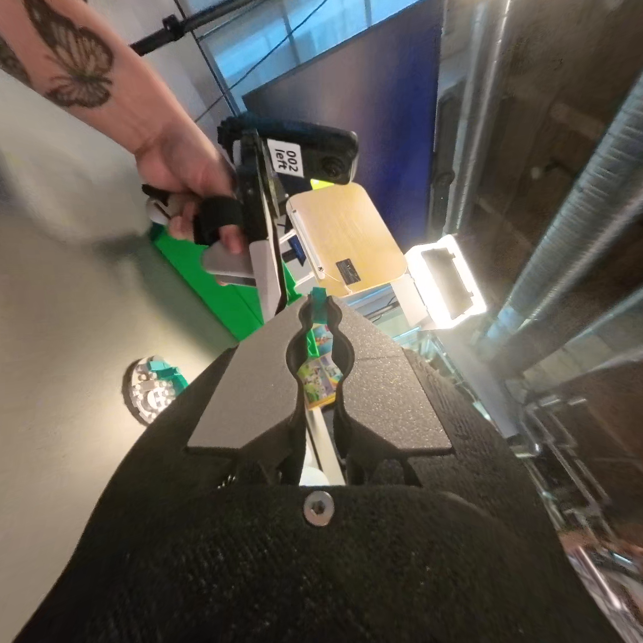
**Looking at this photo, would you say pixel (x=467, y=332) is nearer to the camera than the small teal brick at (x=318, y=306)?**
nope

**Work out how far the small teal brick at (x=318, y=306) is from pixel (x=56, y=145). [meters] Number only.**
0.31

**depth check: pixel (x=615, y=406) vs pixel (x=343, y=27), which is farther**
pixel (x=615, y=406)

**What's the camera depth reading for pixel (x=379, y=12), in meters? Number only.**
2.25

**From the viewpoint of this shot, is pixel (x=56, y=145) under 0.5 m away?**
yep

